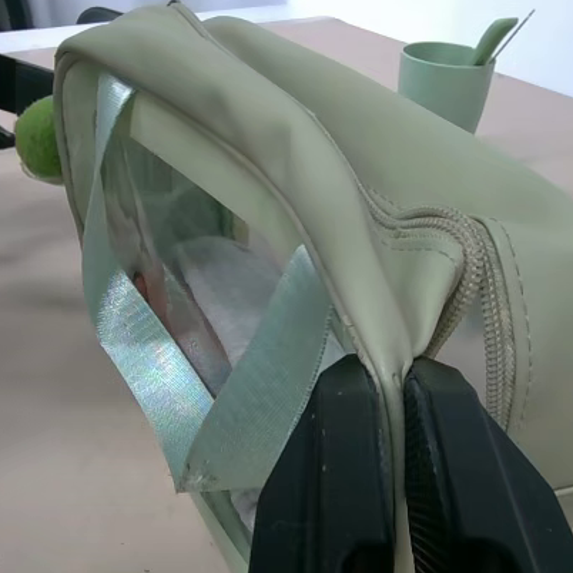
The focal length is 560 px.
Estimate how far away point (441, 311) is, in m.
0.10
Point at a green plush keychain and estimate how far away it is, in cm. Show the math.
Location: (36, 133)
Opposite edges: (31, 104), (41, 180)
Size in pixels = √((41 - 31)² + (180 - 104)²) = 77 px
Real size ≈ 3.4 cm
Depth = focal length · real size / size in pixels = 560 · 3.4 / 77 = 24.7 cm
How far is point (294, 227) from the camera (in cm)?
11.8
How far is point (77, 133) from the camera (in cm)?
21.3
